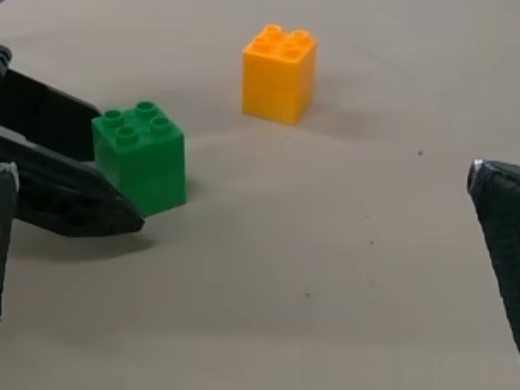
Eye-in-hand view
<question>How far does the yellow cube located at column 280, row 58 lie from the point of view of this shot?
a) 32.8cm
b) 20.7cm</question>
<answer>a</answer>
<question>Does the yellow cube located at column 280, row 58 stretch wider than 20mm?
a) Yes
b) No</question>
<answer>a</answer>
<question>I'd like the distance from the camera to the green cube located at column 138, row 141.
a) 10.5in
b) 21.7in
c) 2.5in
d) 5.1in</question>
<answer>a</answer>
